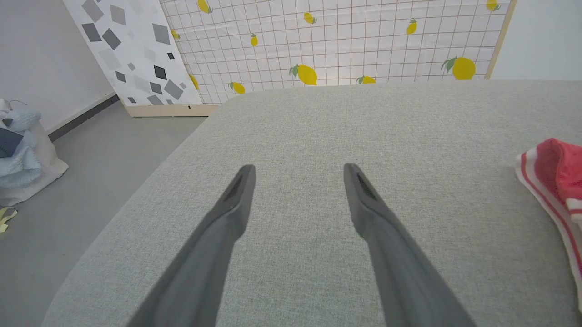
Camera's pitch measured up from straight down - 47°
